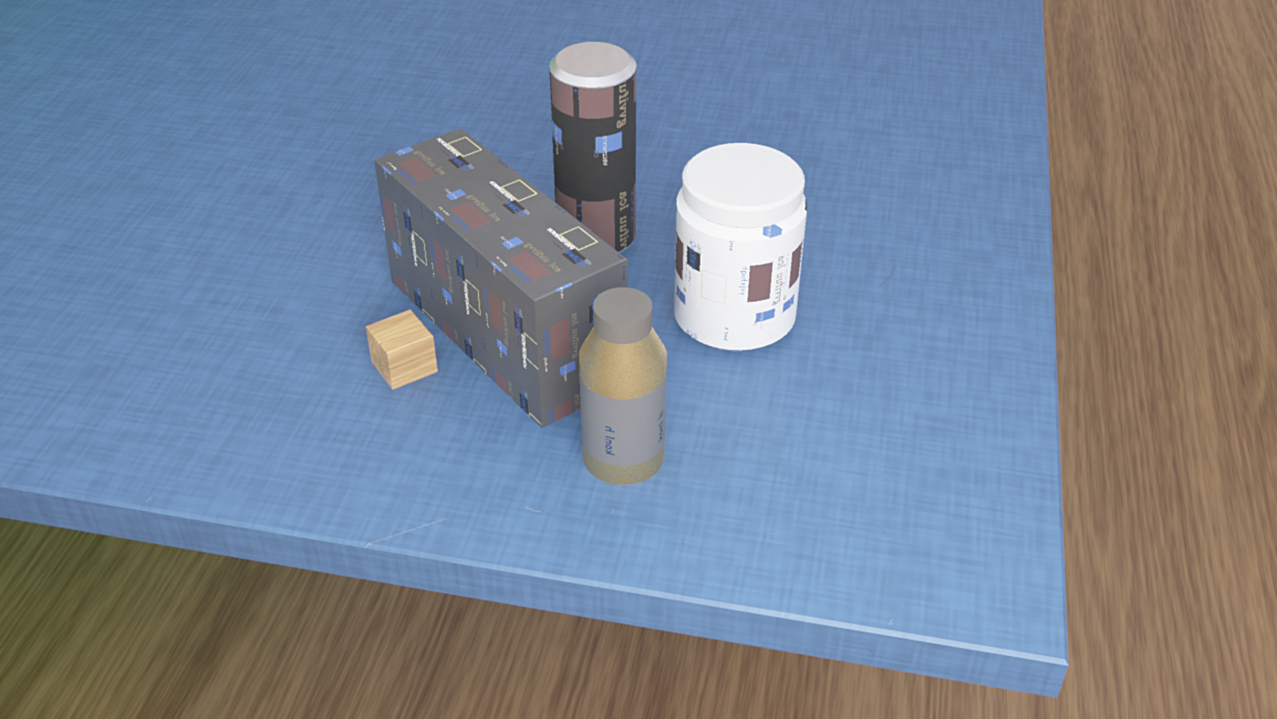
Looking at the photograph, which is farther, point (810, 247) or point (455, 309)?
point (810, 247)

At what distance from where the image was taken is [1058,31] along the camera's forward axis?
8.382ft

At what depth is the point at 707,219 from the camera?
763 mm

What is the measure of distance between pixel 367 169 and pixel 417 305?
170 millimetres

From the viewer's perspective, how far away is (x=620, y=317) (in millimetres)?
675

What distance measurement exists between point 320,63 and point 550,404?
0.471 m

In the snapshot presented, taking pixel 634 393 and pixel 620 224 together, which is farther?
pixel 620 224

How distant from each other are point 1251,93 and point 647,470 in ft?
6.692

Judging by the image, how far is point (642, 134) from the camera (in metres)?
1.009

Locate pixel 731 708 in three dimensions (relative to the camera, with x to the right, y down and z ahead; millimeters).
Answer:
(98, 365, 1409)

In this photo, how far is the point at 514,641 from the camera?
147.2 cm

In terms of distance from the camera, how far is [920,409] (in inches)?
30.78

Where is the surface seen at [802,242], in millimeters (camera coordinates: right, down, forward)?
(96, -69, 791)

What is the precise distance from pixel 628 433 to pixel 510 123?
390 millimetres

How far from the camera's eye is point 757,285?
2.563ft

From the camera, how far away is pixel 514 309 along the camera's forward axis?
0.731 meters

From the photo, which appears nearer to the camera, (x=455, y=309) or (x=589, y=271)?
(x=589, y=271)

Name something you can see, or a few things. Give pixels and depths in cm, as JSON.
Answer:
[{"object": "box", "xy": [495, 266], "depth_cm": 72.9}, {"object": "block", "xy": [401, 349], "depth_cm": 77.8}]
